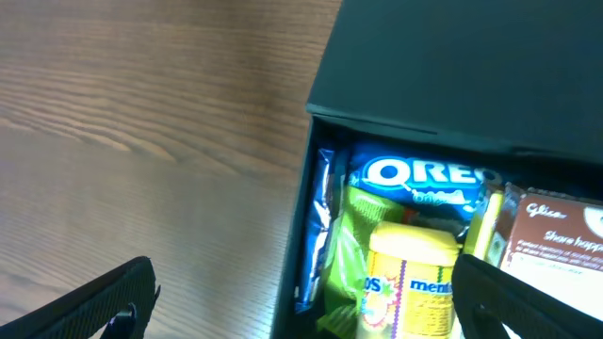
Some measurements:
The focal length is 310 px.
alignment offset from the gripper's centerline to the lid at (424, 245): Right: 0.08 m, down: 0.05 m.
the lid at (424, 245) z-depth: 0.18 m.
